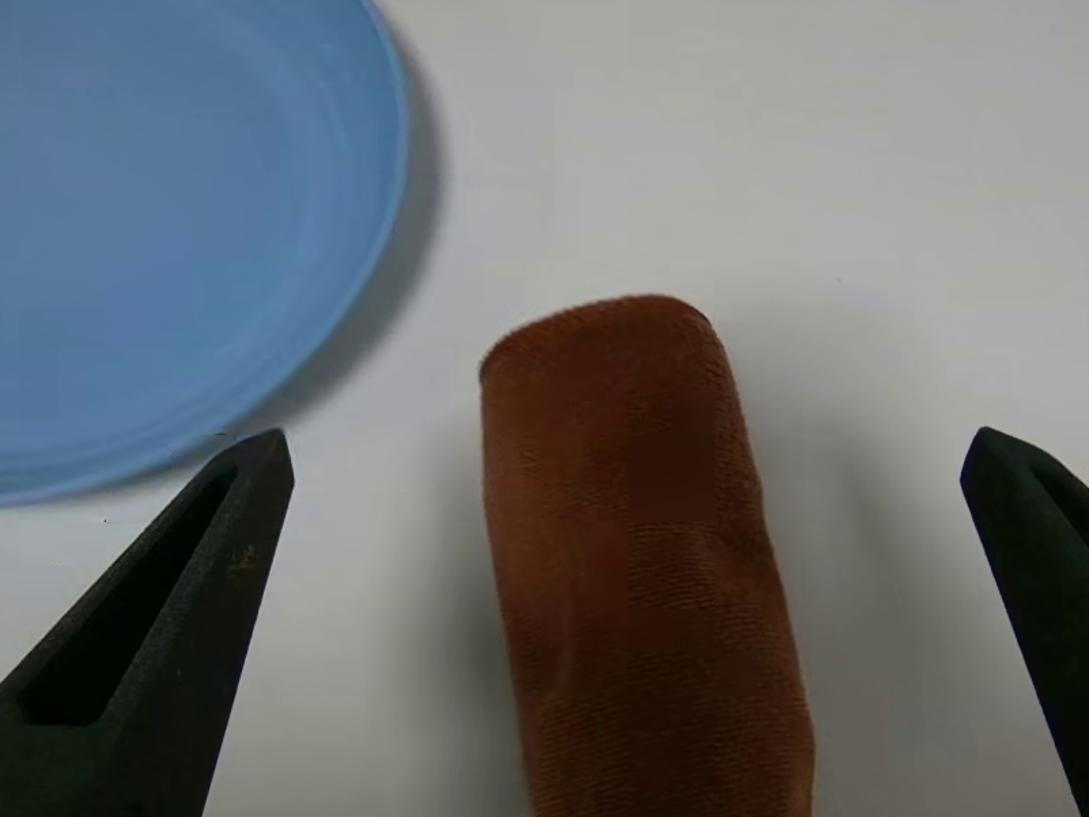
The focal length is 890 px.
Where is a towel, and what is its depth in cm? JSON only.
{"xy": [665, 725], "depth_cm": 17.0}
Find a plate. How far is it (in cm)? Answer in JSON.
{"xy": [36, 205], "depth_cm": 24.0}
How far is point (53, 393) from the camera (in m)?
0.222
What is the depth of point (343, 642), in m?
0.220
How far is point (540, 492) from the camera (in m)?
0.191
